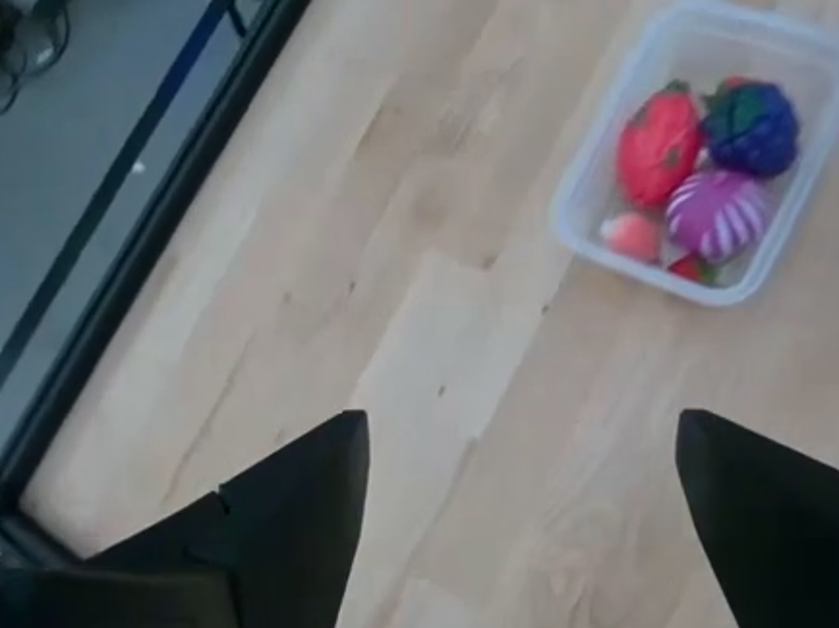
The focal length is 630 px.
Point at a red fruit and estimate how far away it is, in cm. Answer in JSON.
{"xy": [662, 138], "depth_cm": 35.6}
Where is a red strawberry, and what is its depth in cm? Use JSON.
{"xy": [687, 267], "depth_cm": 36.1}
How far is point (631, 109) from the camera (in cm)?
37.7
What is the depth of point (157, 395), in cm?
45.8
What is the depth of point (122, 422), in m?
0.461
